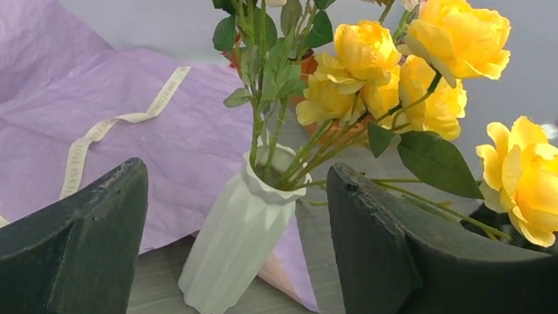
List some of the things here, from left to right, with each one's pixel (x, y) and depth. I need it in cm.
yellow flower: [325, 100]; 28.5 cm
yellow flower: [367, 50]; 25.5 cm
yellow flower: [378, 100]; 27.2 cm
yellow flower: [440, 113]; 26.3 cm

